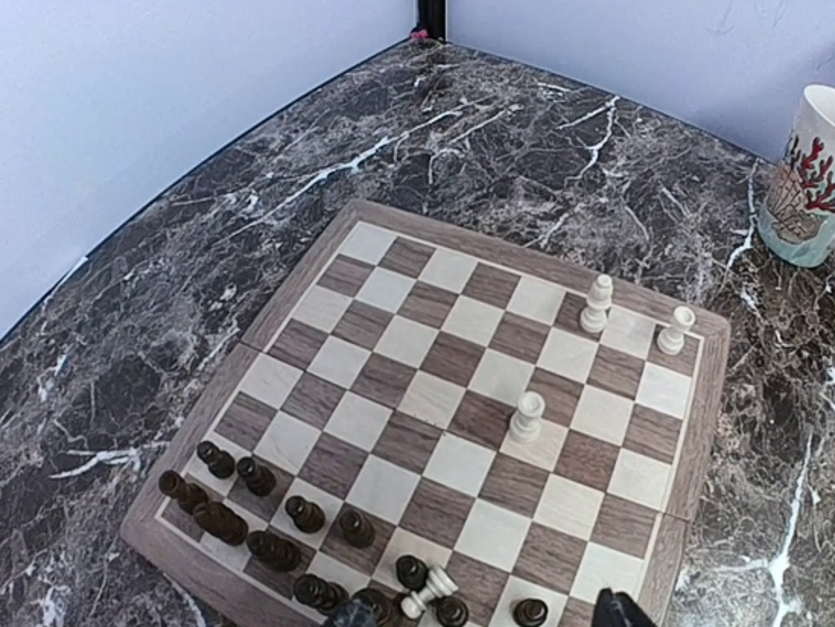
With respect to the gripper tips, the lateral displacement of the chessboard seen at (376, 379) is 59 mm to the left.
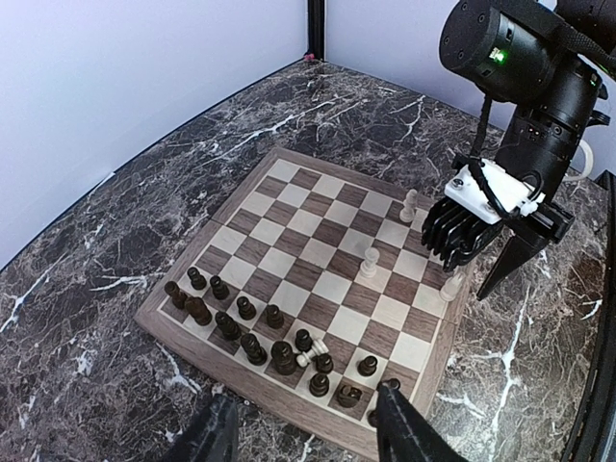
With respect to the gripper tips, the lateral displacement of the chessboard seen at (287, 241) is 17 mm to the left.
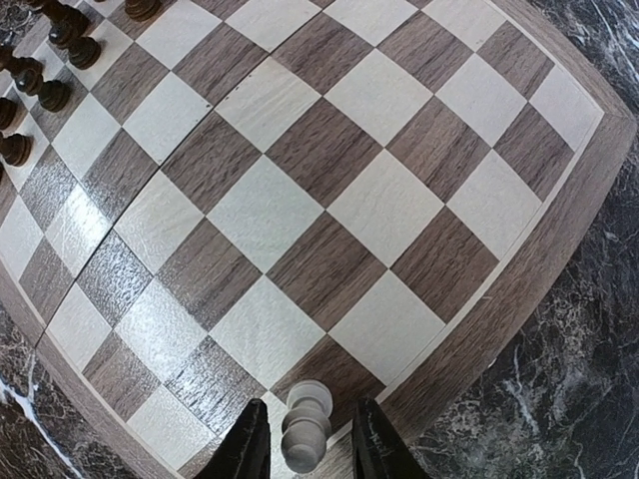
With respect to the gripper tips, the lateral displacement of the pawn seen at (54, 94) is 117 mm to the left.
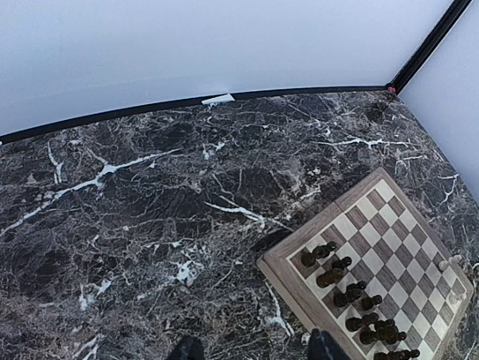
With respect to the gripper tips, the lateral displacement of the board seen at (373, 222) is 178 mm to the right.
